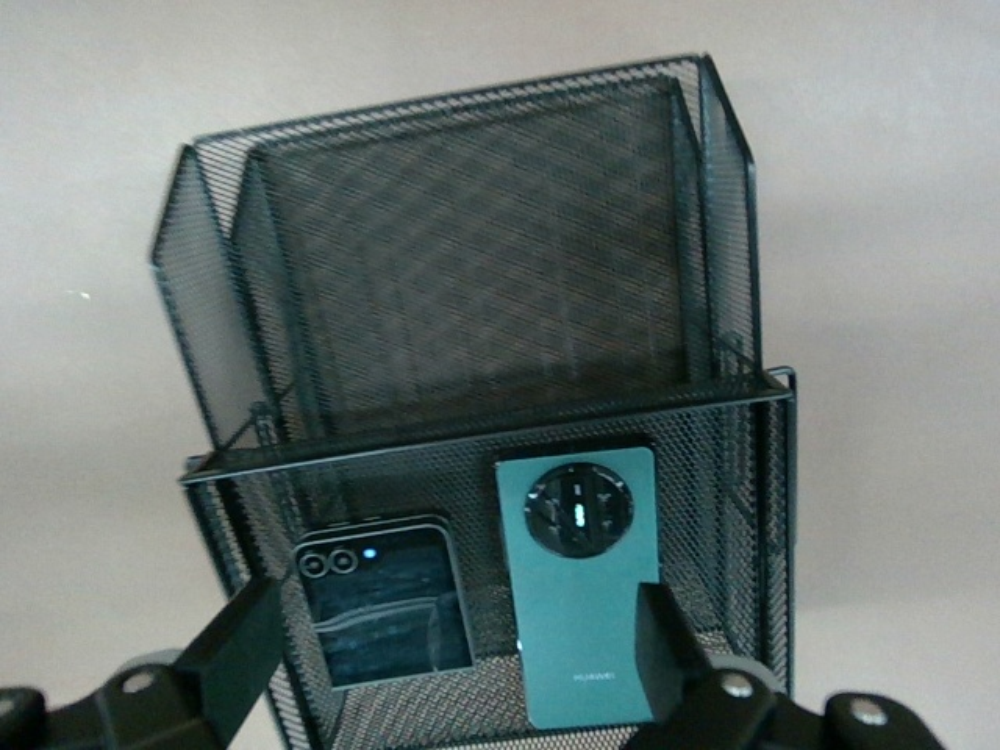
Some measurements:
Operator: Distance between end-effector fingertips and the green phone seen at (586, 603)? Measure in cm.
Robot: 13.4 cm
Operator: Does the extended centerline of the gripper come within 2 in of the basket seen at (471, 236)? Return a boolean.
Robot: false
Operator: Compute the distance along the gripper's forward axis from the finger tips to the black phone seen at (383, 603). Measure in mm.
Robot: 109 mm
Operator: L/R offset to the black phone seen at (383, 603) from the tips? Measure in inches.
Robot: left 1.7 in
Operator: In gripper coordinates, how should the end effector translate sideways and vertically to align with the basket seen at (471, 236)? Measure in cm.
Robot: left 0.7 cm; up 12.0 cm
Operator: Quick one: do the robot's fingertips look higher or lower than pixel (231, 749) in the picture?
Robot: higher
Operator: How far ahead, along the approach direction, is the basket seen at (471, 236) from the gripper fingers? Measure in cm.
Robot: 21.2 cm
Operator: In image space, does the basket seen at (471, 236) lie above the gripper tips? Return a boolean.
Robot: true
